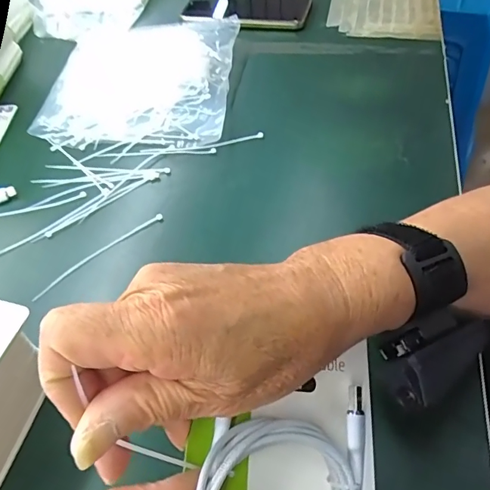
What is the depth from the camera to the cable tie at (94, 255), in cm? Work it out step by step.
Edges: (33, 297), (162, 215)
Physical size across the line of sight: about 12.3 cm
Apparent size = sqrt((162 - 33)^2 + (297 - 215)^2) = 153 px
Focal length: about 440 px
Depth = focal length * physical size / apparent size = 440 * 12.3 / 153 = 35.4 cm
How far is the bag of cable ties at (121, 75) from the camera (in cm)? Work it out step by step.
Edges: (32, 122), (226, 111)
Physical size across the line of sight: about 21.3 cm
Apparent size = sqrt((226 - 32)^2 + (122 - 111)^2) = 194 px
Depth = focal length * physical size / apparent size = 440 * 21.3 / 194 = 48.3 cm
